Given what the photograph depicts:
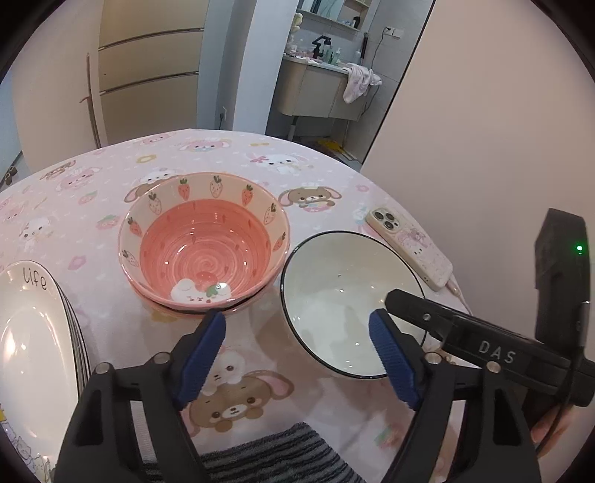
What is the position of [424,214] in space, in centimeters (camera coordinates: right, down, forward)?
(27.3, -7.8, 43.5)

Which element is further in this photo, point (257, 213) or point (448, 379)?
point (257, 213)

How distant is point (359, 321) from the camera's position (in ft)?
0.622

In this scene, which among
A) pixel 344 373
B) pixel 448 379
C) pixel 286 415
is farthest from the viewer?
pixel 286 415

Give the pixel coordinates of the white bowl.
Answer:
(335,282)

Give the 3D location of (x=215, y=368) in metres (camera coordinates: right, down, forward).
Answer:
(-0.062, 0.089, 0.150)

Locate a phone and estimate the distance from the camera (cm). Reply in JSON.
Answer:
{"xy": [409, 245], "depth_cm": 27.9}

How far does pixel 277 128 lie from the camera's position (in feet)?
6.008

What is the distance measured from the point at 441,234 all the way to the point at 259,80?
125.8 cm

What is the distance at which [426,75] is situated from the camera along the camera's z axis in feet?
0.985

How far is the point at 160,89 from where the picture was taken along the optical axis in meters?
0.741

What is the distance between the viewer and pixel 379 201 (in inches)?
13.60

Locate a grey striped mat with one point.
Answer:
[260,461]

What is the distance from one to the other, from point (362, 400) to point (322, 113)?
1.723 m

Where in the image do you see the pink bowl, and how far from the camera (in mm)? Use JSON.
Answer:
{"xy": [205, 242], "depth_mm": 197}

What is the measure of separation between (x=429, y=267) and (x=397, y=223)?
7.8 cm

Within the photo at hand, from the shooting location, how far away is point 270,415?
0.451 feet

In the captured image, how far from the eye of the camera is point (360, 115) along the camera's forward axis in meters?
1.610

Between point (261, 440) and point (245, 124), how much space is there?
4.921ft

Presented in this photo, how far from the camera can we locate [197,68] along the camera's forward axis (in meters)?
0.768

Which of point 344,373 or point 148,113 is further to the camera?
point 148,113
